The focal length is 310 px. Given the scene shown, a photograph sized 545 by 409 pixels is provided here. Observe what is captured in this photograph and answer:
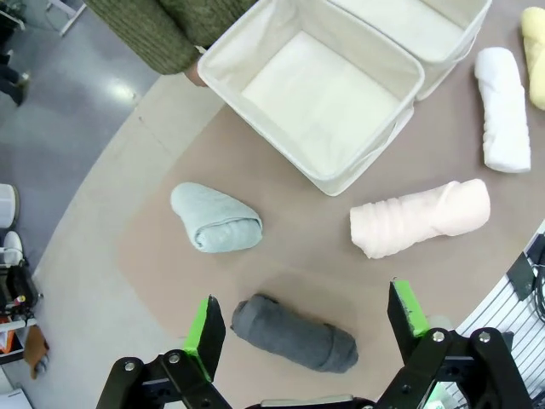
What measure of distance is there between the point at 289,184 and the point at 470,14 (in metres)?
0.47

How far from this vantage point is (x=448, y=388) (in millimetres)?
546

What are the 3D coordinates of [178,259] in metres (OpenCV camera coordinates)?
(-0.183, 0.101, 0.584)

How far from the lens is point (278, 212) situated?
537mm

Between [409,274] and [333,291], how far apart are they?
0.433 feet

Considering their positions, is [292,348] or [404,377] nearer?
[404,377]

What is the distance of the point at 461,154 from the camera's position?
0.46 metres

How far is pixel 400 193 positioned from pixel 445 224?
108mm

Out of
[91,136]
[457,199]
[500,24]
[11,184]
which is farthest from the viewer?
[11,184]

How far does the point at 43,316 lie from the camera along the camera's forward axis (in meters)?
1.90

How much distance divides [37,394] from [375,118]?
3.49 m

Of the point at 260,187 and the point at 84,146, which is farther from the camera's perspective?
the point at 84,146

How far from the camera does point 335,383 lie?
19.35 inches

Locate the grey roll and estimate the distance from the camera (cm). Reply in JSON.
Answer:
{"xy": [294, 335], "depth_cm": 44.3}

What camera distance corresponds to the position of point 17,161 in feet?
7.02

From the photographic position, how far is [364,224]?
42.5cm

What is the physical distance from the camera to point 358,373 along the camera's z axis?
48.2cm

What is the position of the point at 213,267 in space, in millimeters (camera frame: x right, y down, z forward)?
(-109, 110, 564)
